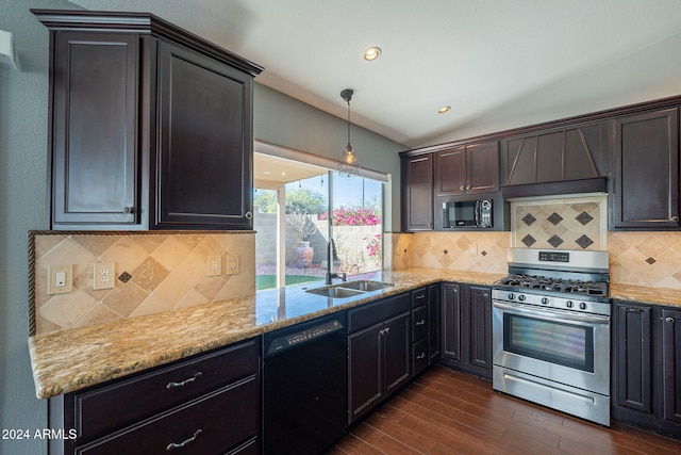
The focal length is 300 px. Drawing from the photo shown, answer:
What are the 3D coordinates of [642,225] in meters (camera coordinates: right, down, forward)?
(2.47, -0.02, 2.43)

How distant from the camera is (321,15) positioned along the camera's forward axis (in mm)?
1782

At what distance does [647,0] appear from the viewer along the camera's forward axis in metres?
1.88

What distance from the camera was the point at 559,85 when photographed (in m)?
2.76

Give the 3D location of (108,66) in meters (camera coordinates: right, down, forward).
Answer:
(-1.08, -0.75, 1.38)

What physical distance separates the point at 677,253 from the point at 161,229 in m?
3.90

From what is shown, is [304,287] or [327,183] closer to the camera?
[304,287]

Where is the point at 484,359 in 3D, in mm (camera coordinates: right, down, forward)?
(1413, 1293, 2906)

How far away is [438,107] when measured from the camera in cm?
303

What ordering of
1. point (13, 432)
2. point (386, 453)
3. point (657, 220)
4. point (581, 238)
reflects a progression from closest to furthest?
point (13, 432), point (386, 453), point (657, 220), point (581, 238)

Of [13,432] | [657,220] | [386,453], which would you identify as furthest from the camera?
[657,220]

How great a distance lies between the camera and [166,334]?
55.7 inches

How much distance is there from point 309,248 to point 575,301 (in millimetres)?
2372

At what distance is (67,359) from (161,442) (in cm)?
49

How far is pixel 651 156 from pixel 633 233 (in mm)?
725

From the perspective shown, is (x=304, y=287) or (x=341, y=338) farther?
(x=304, y=287)

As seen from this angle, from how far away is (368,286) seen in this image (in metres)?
2.96

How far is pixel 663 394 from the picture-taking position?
214 centimetres

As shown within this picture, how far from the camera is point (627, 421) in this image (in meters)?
2.27

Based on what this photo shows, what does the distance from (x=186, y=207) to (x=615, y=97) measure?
3615 millimetres

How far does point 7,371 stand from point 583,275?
409 centimetres

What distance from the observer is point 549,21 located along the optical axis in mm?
2006
